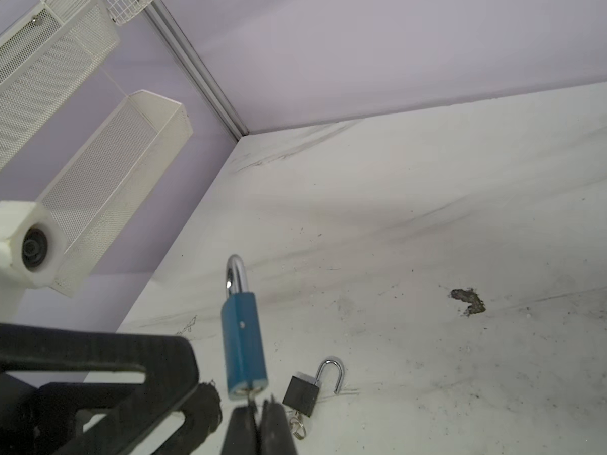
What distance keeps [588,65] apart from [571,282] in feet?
0.854

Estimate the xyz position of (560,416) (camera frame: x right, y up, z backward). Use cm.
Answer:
(17.9, -12.6, -27.1)

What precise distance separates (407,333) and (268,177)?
37.2 cm

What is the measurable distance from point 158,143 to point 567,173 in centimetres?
50.4

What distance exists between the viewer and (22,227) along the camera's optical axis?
0.433ft

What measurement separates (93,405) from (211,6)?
64.0 centimetres

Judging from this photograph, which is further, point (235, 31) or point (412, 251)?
point (235, 31)

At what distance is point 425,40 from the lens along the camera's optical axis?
48.5cm

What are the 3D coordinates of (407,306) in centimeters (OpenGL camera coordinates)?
(10.2, -7.6, -36.7)

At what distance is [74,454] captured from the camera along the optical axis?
0.075m

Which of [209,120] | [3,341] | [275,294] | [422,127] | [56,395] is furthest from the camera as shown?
[209,120]

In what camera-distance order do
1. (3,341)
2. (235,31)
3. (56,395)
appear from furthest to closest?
(235,31), (56,395), (3,341)

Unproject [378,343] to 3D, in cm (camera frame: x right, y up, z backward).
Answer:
(7.2, -11.0, -35.7)

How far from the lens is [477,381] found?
0.304 m

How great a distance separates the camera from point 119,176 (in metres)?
0.562

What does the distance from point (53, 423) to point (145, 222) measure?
0.578m

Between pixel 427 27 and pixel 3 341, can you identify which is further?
pixel 427 27

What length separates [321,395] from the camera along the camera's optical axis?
1.147 feet

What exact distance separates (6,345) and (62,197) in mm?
535

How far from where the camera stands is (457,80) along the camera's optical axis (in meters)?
0.511

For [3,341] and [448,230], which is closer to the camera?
[3,341]

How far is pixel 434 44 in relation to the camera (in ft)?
1.593

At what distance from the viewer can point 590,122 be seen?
15.70 inches
